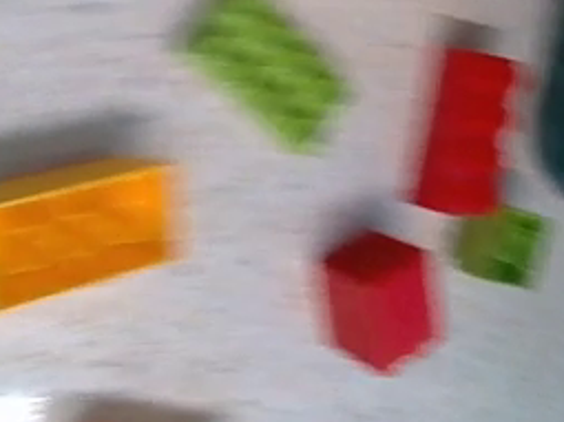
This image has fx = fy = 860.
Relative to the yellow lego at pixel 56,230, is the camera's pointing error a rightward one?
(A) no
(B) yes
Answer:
B
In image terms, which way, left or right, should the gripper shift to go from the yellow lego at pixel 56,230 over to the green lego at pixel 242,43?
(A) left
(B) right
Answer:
B
